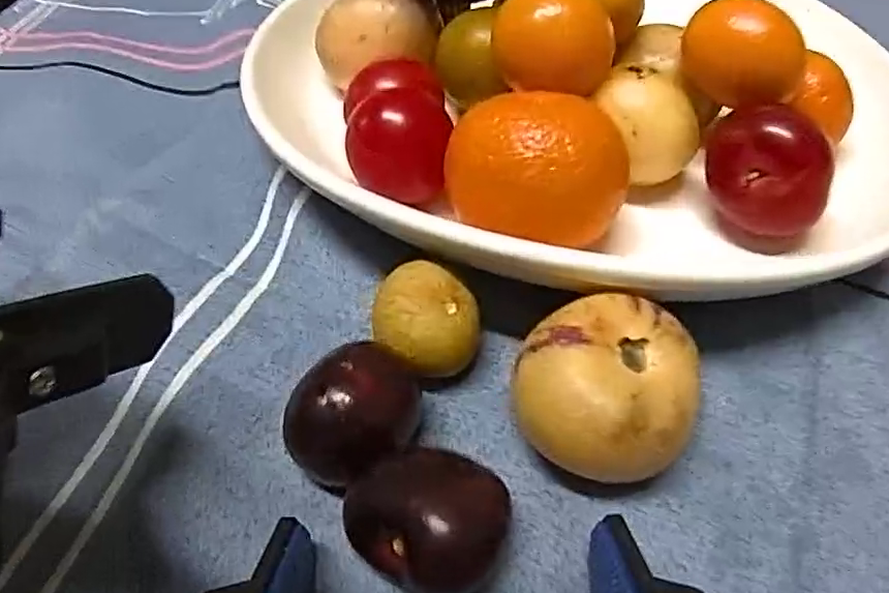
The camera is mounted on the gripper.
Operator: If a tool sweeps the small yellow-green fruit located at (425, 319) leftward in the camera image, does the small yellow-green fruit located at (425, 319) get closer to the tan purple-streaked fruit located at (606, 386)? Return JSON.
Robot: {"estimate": "no"}
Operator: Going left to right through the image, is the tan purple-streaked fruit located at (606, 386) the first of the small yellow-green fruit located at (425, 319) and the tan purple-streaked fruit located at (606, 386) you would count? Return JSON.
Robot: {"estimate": "no"}
